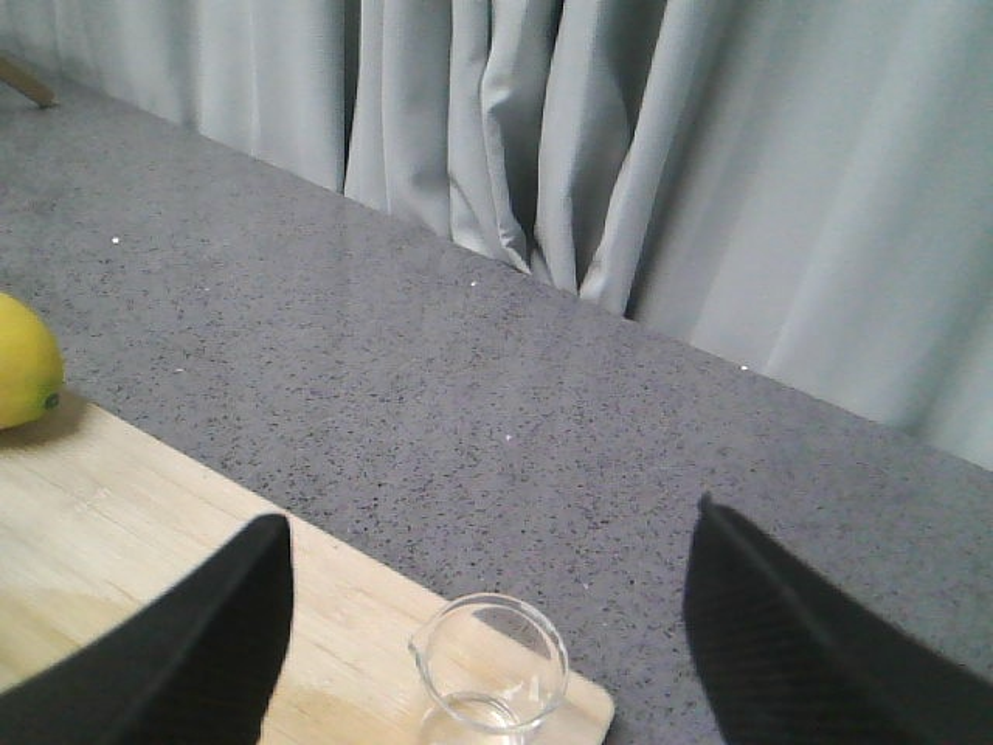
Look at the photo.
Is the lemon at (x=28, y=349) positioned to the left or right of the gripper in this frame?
Left

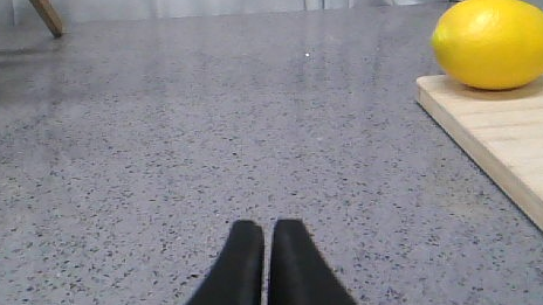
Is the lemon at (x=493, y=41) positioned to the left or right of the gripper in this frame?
Right

